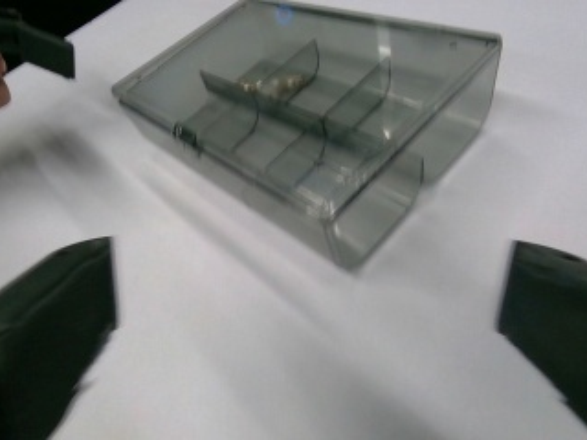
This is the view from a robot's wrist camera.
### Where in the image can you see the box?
<309, 120>

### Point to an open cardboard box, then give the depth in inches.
I can't see the open cardboard box here.

